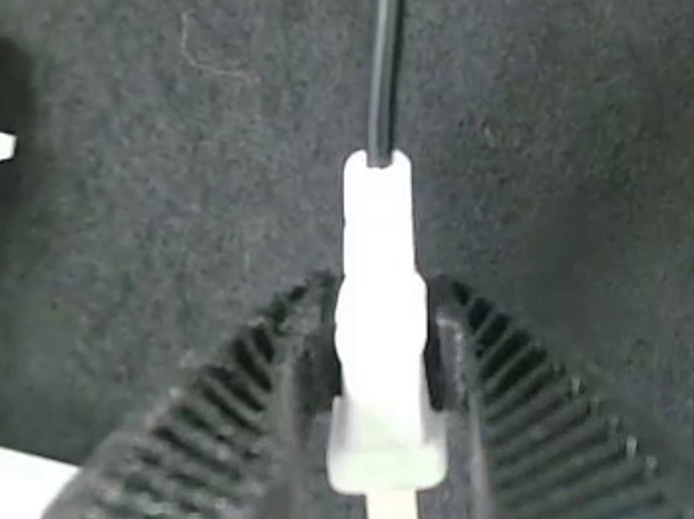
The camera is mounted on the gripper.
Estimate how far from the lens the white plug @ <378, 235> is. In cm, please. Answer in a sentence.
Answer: The depth of the white plug @ <378, 235> is 12.0 cm.
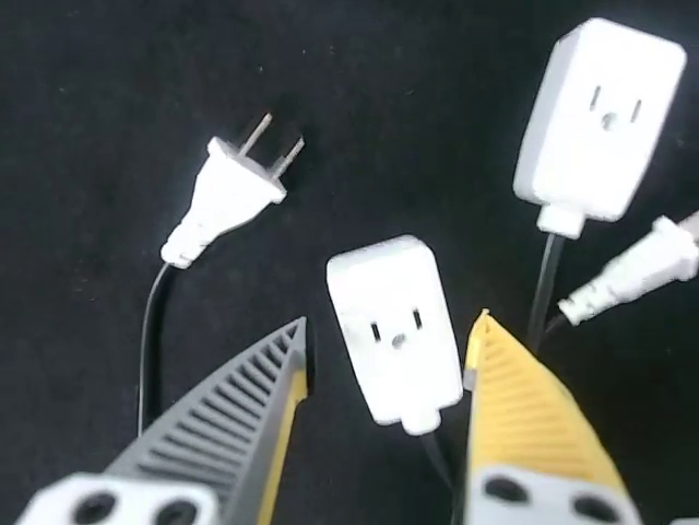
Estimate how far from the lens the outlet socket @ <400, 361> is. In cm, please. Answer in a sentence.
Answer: The depth of the outlet socket @ <400, 361> is 13.7 cm.
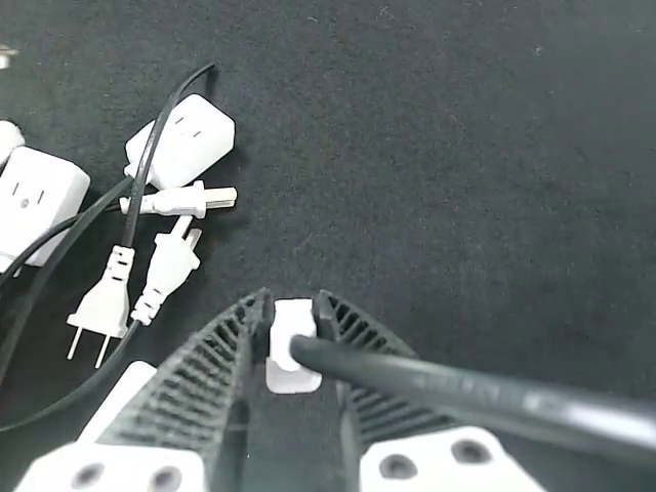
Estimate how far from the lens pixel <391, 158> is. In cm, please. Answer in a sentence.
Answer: The depth of pixel <391, 158> is 25.5 cm.
